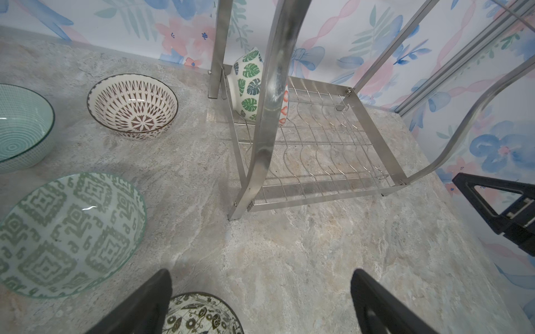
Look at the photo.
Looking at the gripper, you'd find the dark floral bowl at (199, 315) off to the left in this shot.
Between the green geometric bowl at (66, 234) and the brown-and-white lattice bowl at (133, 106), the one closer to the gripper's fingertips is the green geometric bowl.
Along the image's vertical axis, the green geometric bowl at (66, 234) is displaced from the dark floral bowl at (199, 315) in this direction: up.
